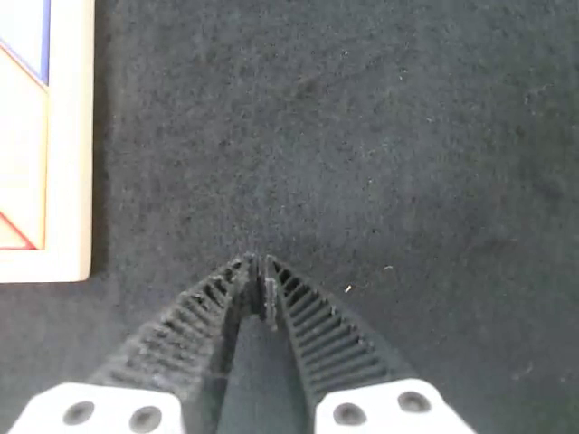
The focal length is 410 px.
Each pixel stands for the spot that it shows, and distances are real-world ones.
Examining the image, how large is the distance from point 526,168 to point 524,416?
3.24 inches

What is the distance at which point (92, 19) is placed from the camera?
0.138 meters

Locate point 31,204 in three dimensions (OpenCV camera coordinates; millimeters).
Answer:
(-79, -2, 128)

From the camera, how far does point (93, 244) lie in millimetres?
133

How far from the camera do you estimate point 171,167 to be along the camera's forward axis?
0.445 ft

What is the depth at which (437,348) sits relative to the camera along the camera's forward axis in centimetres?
13.5

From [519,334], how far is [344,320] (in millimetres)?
77

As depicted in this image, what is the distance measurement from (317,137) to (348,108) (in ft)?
0.049

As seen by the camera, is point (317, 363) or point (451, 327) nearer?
point (317, 363)

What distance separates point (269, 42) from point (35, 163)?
8.5 centimetres

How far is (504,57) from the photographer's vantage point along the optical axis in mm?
144

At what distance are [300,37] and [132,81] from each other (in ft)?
0.192

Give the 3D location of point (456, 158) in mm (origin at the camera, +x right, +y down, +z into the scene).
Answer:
(59, -18, 140)

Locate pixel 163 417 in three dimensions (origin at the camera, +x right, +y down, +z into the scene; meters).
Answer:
(-0.020, 0.035, 0.070)

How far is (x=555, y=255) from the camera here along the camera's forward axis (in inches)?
5.49

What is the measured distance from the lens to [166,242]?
0.134 meters

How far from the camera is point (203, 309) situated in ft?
0.328

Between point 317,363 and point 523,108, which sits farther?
point 523,108

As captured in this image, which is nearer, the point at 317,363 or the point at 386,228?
the point at 317,363

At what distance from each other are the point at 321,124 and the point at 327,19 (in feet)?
0.122

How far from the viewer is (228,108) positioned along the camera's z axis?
138 millimetres
